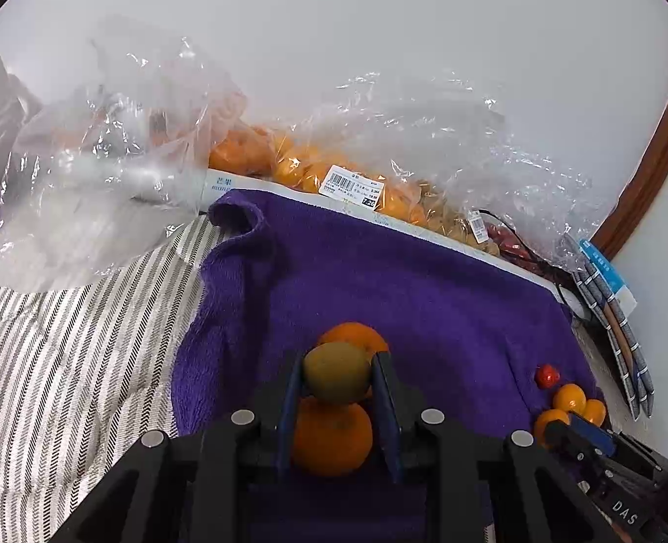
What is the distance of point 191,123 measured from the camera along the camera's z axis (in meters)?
0.18

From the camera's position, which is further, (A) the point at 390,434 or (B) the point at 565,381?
(B) the point at 565,381

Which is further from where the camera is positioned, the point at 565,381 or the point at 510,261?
the point at 510,261

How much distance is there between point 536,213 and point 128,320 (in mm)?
481

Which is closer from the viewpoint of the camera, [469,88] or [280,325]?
[280,325]

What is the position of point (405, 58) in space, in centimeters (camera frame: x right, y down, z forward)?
(8.4, -25.4, 28.7)

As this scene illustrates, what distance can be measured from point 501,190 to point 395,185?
0.555 feet

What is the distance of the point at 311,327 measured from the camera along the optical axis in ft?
0.59

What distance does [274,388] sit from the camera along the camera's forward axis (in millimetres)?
90

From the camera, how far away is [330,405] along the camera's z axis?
4.66 inches

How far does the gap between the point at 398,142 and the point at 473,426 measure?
29.8 centimetres

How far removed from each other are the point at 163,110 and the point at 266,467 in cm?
20.7

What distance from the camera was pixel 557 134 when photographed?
35.4cm

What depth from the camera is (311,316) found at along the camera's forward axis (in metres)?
0.19

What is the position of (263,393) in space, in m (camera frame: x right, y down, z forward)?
(-0.022, 0.038, 0.088)

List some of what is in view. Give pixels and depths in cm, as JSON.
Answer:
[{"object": "plain white wall", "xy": [341, 41], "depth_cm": 26.9}]

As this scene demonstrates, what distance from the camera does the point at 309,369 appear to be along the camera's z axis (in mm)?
112

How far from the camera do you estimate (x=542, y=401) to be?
19.5cm
